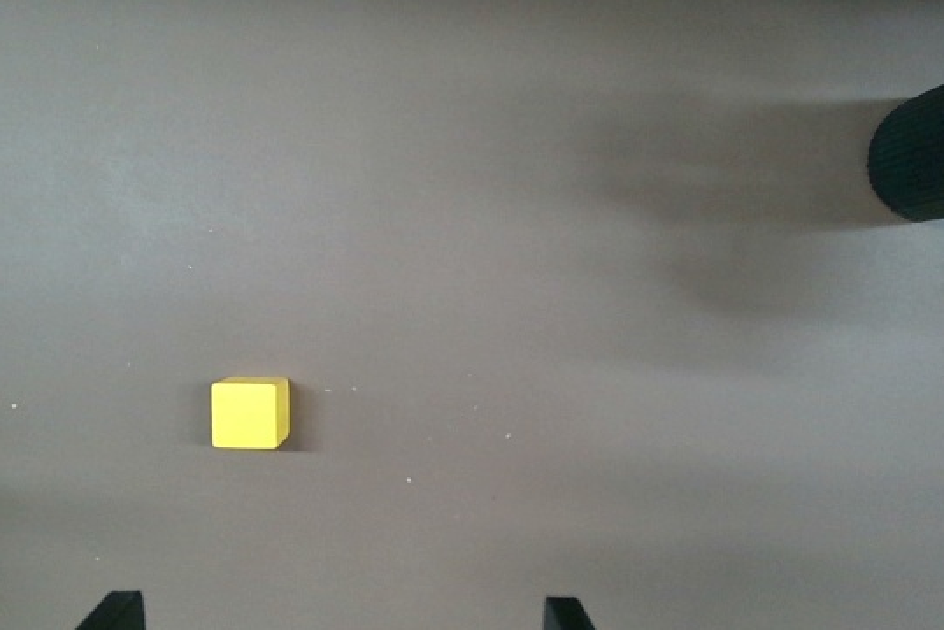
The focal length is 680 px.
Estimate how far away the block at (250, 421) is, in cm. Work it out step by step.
Real size ≈ 5.3 cm
Edges: (250, 378), (250, 448)
Size in pixels = 448 - 378 = 70 px
Depth = focal length × real size / size in pixels = 680 × 5.3 / 70 = 51.5 cm
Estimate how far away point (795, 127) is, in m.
0.524
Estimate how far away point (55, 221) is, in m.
0.553
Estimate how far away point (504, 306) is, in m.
0.545
